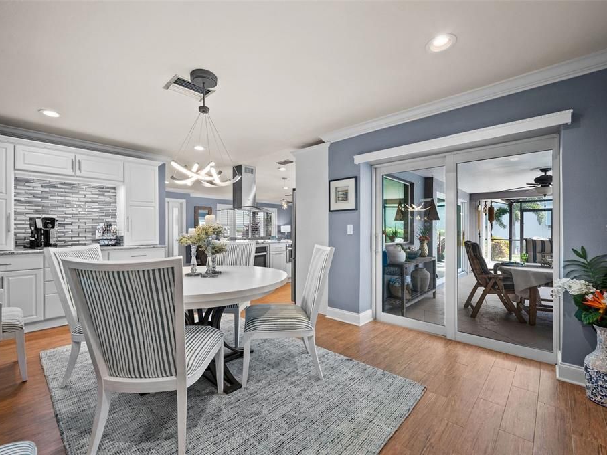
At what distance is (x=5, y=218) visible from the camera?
318 cm

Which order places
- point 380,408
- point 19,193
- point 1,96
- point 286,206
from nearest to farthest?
point 380,408
point 1,96
point 19,193
point 286,206

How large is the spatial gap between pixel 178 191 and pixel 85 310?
8215mm

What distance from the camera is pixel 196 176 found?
270 cm

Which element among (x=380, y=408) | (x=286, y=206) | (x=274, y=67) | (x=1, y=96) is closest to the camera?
(x=380, y=408)

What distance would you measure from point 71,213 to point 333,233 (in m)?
3.61

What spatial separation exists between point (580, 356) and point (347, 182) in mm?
2540

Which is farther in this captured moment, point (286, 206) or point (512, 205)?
point (286, 206)

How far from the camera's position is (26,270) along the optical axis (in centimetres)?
318

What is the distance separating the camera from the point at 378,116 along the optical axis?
10.4 feet

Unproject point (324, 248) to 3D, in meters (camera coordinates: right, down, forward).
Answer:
(0.17, 0.17, 2.35)

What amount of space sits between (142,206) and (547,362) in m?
4.95

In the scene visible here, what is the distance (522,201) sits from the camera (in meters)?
2.65

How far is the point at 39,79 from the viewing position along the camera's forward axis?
91.2 inches

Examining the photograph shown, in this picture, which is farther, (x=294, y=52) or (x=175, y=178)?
(x=175, y=178)

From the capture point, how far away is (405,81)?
95.3 inches

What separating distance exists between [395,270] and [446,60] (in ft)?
7.36

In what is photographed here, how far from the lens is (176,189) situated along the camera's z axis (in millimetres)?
8741

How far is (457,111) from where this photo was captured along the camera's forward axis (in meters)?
2.76

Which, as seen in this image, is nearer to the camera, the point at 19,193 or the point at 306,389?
the point at 306,389

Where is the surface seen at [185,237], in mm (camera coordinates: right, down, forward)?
(-986, 81, 2410)

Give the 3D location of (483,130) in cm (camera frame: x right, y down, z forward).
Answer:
(155, -84, 253)

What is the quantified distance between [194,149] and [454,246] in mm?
3774
